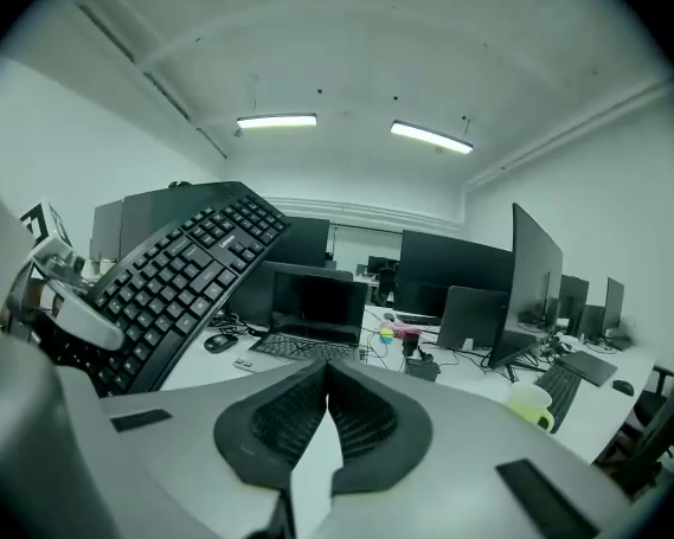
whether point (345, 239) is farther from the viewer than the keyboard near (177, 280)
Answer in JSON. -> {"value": true}
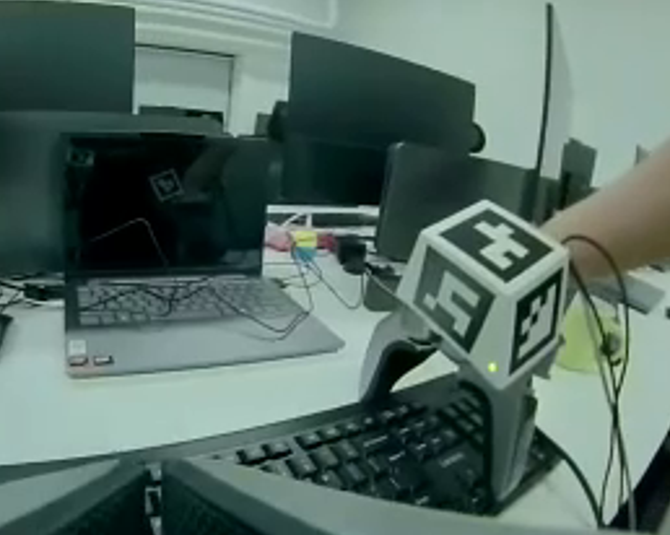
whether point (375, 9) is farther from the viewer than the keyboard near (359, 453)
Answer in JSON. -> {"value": true}
